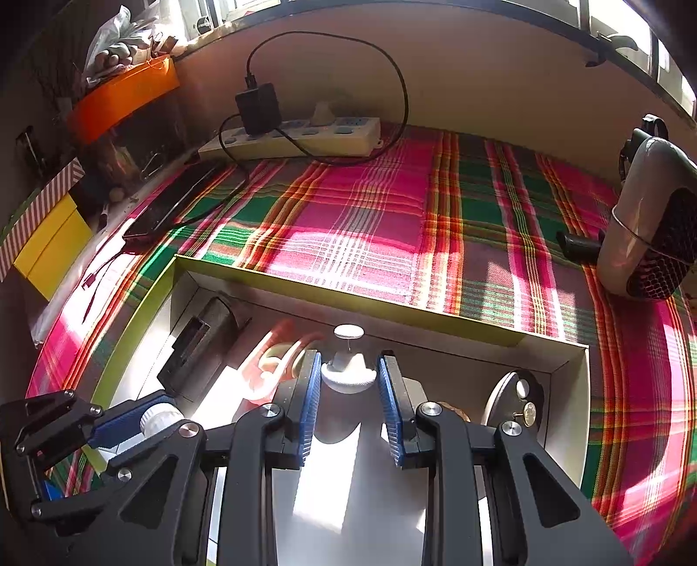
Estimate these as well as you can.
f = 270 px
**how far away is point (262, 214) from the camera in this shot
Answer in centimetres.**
22.2cm.

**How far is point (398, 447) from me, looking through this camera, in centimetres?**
6.8cm.

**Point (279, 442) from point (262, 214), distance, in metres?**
0.199m.

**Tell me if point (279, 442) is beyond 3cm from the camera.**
Yes.

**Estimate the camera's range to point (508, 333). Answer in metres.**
0.100m.

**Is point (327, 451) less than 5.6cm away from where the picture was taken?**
No.

